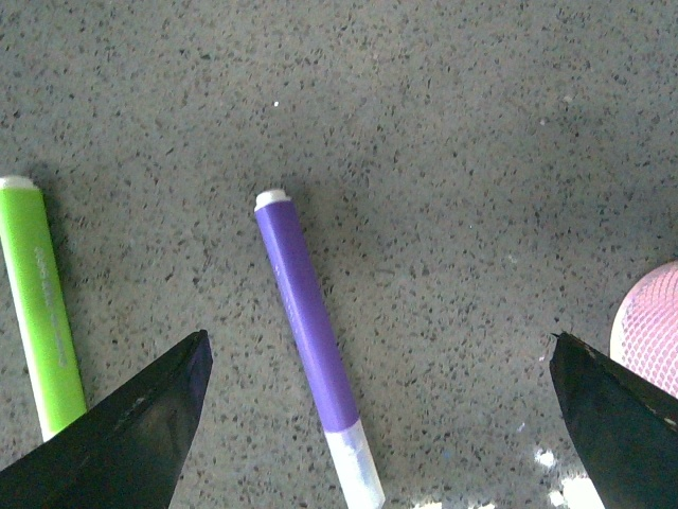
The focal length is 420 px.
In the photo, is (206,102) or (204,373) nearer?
(204,373)

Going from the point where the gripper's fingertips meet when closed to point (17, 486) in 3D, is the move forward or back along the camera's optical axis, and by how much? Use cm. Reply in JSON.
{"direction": "back", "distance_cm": 4.5}

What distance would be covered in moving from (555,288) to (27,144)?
229 millimetres

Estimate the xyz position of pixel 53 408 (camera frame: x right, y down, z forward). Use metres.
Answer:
(-0.105, 0.055, 0.155)

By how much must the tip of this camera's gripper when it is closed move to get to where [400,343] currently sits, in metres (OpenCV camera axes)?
(0.017, 0.013, 0.074)

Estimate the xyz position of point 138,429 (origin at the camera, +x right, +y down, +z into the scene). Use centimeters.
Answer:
(-3.3, 2.8, 6.9)

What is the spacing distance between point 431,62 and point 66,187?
6.41 inches

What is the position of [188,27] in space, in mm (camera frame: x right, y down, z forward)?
(-64, -99, 179)

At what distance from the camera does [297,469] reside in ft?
0.555

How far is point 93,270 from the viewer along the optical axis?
0.555ft

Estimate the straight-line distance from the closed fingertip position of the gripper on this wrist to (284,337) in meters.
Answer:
0.079

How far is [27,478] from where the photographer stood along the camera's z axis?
0.189ft

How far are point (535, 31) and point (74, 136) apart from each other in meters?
0.205

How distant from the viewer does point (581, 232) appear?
184mm

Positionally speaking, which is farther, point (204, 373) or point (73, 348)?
point (73, 348)

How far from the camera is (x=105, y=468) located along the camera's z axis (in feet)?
0.203

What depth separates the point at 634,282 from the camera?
0.605 feet

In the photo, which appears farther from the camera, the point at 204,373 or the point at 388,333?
the point at 388,333

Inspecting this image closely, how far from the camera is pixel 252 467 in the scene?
0.168 metres

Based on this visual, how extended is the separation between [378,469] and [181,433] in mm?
110

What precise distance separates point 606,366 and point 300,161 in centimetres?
13.3

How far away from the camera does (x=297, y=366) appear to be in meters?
0.173

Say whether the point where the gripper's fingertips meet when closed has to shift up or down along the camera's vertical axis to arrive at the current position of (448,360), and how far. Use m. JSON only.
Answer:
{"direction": "down", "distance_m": 0.020}

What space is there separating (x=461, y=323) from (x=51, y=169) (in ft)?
0.592

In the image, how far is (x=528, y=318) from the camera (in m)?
0.180
